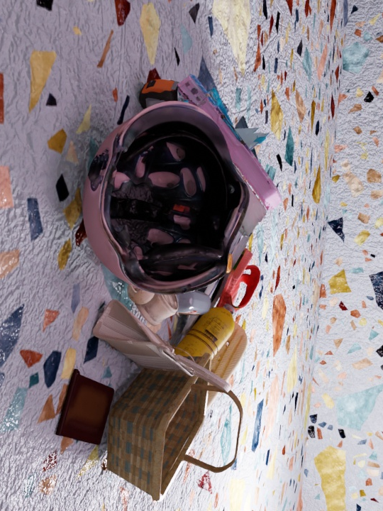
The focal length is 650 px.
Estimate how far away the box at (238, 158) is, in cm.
100.5
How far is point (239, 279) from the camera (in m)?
1.30
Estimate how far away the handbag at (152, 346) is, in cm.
99.2
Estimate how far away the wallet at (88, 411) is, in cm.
94.2
